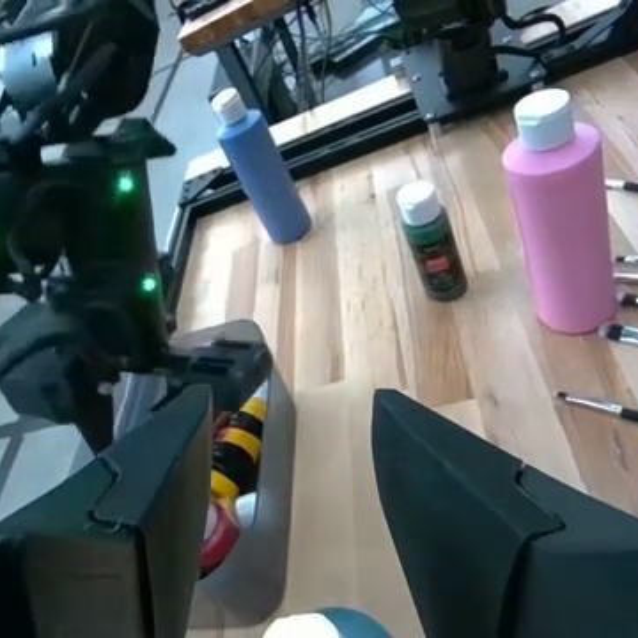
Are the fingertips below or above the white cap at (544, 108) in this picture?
Below.
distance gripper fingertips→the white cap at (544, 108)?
About 27.7 cm.
